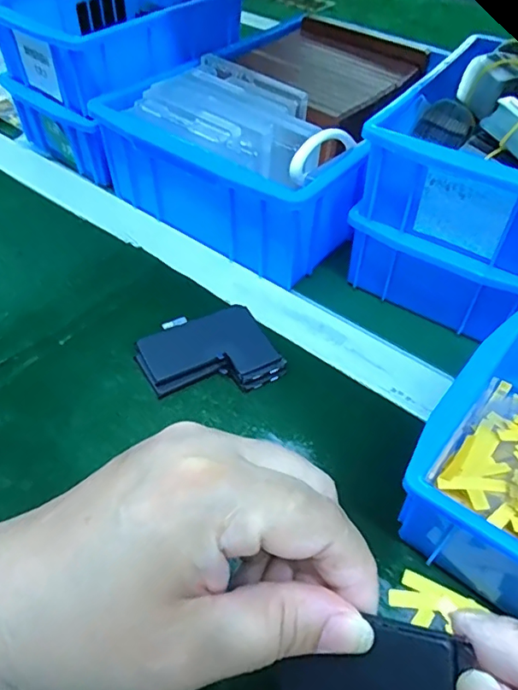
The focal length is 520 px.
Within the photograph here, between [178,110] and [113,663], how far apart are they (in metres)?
0.39

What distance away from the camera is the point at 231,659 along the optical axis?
0.13 m

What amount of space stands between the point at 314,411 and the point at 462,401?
0.10 m

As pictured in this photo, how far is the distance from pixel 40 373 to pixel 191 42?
335 millimetres

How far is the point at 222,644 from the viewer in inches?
5.13

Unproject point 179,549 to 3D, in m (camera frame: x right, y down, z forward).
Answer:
(-0.019, 0.050, 0.127)

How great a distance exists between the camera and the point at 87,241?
41.4 centimetres

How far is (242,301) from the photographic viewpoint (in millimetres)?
364

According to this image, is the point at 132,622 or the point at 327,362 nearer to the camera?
the point at 132,622

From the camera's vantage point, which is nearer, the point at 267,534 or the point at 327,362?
the point at 267,534

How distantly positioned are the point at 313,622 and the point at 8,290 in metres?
0.32

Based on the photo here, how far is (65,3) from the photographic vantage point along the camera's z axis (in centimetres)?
49.3

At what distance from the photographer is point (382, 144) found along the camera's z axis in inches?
11.78

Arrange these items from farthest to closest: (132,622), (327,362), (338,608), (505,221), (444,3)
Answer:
(444,3) > (327,362) > (505,221) > (338,608) > (132,622)

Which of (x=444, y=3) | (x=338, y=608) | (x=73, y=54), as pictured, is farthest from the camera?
(x=444, y=3)

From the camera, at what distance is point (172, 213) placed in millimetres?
423

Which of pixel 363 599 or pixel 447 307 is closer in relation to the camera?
pixel 363 599

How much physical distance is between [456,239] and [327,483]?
21.0 centimetres

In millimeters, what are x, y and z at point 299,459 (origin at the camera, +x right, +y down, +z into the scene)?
(13, 36, 162)

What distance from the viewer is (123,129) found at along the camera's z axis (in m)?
0.38

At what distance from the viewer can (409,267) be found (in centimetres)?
34.8

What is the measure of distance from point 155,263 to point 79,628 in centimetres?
29.4

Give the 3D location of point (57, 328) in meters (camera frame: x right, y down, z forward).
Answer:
(-0.135, -0.011, 0.349)
